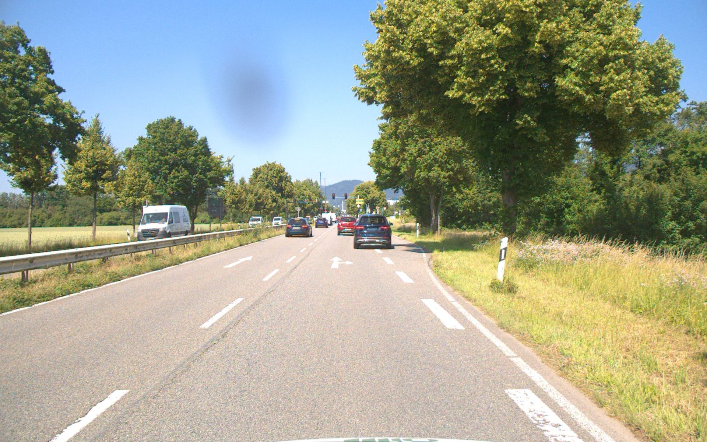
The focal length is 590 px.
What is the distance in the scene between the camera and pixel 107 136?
169ft

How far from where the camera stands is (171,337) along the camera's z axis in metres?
7.62

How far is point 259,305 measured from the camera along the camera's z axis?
10530 mm

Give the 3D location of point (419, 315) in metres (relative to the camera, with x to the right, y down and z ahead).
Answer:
(0.95, 1.48, 9.45)

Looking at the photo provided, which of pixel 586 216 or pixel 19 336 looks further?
pixel 586 216

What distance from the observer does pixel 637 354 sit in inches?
265

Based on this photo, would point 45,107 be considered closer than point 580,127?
No

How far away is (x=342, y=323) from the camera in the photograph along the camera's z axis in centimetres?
882

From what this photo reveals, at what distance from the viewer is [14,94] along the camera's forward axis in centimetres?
2809

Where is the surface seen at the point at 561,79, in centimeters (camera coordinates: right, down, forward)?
(714, -464, 2098)

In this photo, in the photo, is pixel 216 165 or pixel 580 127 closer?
pixel 580 127

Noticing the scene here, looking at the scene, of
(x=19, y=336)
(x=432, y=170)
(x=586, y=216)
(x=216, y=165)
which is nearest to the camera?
(x=19, y=336)

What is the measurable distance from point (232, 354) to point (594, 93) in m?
19.7

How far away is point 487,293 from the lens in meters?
11.5

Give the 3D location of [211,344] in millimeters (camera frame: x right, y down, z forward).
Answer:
(-1791, 1466, 7215)

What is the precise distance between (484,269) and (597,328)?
9.25 meters

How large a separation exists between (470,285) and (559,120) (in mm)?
13024

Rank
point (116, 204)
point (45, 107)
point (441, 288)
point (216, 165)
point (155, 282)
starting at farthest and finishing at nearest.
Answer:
point (216, 165)
point (116, 204)
point (45, 107)
point (155, 282)
point (441, 288)

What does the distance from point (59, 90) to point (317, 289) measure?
88.1 feet

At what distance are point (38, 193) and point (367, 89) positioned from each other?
25986 millimetres

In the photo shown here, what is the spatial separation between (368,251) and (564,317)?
18.2 m

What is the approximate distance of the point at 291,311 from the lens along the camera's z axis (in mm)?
9657

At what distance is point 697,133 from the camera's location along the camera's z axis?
128ft
